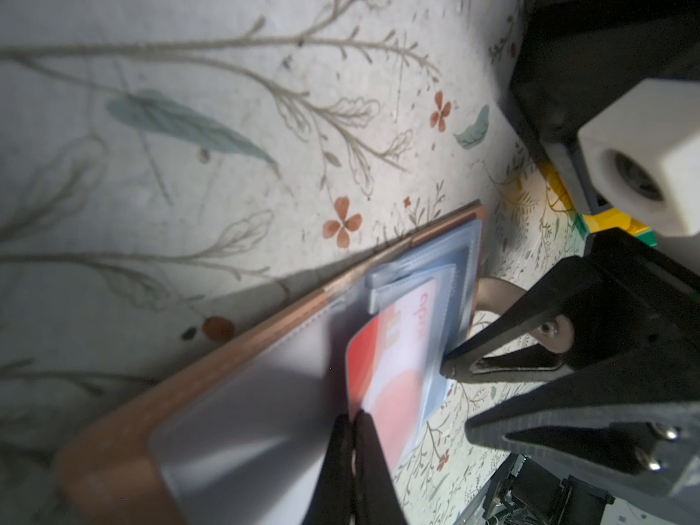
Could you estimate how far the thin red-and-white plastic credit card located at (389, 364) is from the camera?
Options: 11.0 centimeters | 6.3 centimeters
11.0 centimeters
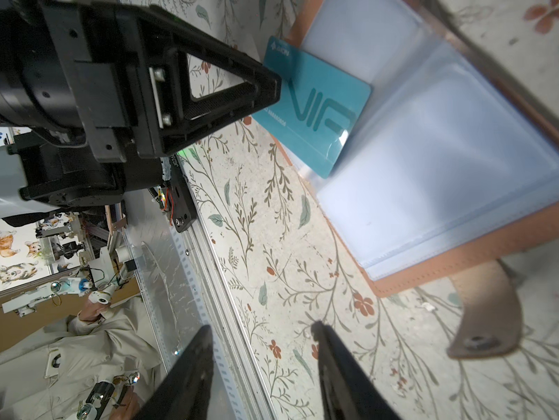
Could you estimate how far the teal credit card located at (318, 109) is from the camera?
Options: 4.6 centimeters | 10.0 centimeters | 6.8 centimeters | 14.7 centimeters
14.7 centimeters
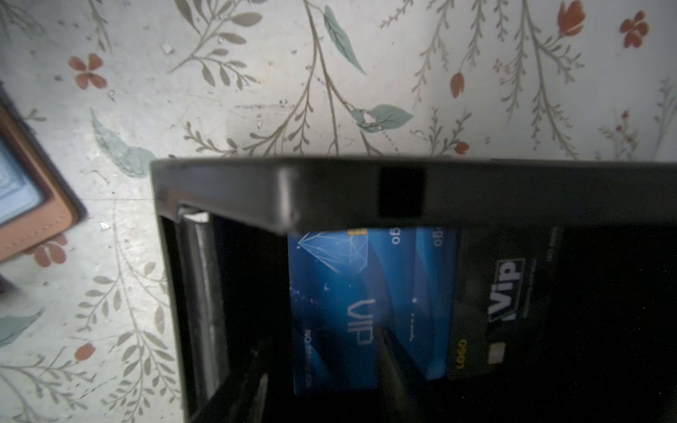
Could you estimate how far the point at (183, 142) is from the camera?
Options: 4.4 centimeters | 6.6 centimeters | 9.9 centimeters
9.9 centimeters
